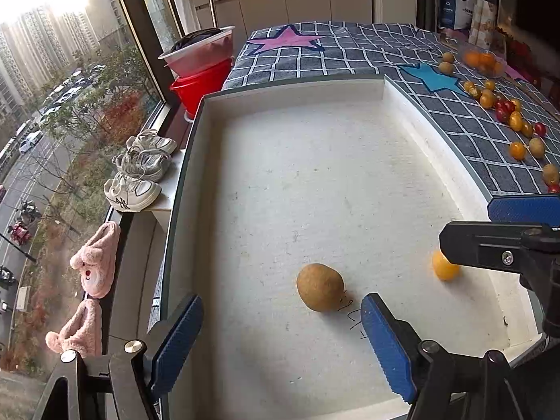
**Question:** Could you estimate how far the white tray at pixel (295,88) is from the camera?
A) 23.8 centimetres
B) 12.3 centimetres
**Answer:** A) 23.8 centimetres

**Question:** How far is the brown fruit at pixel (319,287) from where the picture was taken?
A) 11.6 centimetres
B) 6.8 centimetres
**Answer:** A) 11.6 centimetres

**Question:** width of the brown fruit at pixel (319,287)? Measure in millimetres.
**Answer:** 24 millimetres

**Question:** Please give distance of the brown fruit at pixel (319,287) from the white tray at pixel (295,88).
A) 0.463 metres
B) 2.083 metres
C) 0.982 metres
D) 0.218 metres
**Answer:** D) 0.218 metres

